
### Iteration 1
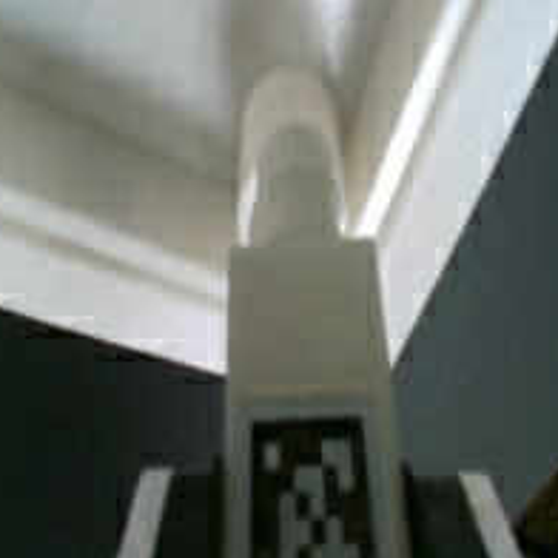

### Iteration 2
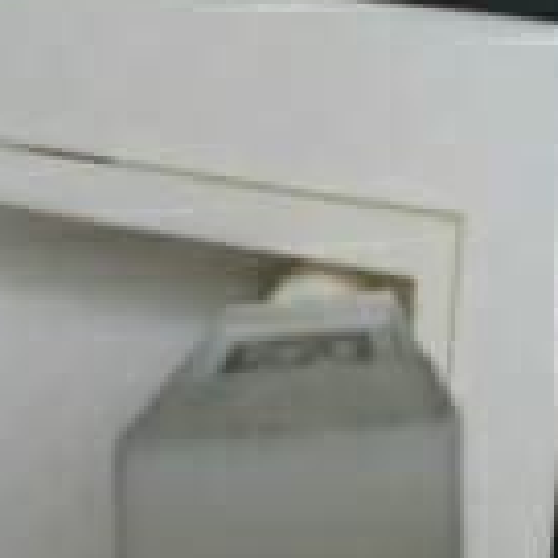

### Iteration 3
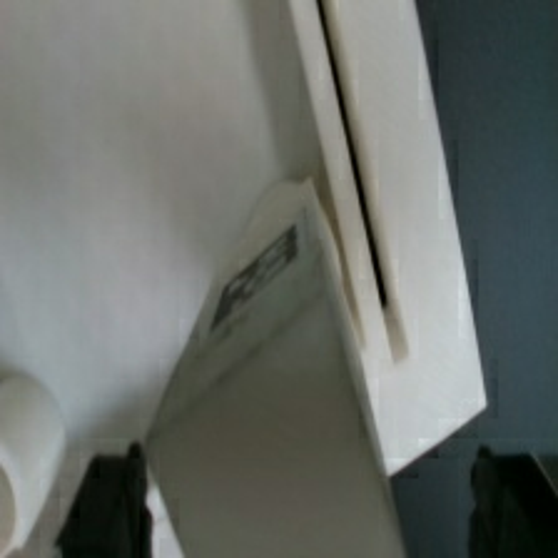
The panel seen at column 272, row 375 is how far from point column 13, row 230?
approx. 135 mm

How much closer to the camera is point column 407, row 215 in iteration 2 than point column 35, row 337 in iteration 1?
81 mm

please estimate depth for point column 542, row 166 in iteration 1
approx. 167 mm

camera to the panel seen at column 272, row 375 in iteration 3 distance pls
approx. 56 mm

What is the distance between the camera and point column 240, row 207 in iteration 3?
approx. 144 mm

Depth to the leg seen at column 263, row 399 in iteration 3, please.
approx. 56 mm

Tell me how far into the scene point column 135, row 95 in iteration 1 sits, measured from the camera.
approx. 148 mm

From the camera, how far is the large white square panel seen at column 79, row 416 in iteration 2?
approx. 164 mm

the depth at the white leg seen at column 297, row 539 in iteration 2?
approx. 69 mm

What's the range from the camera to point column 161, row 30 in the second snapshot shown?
approx. 127 mm

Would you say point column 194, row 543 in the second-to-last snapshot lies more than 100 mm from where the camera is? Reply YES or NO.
NO

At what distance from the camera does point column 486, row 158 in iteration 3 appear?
approx. 142 mm

